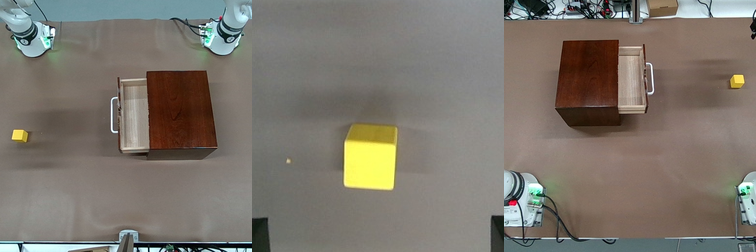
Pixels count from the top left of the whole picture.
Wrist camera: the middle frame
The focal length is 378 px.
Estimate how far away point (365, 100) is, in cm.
39.8
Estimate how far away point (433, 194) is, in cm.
42.5
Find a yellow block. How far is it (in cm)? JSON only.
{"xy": [371, 158], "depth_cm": 36.3}
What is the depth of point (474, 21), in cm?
37.3
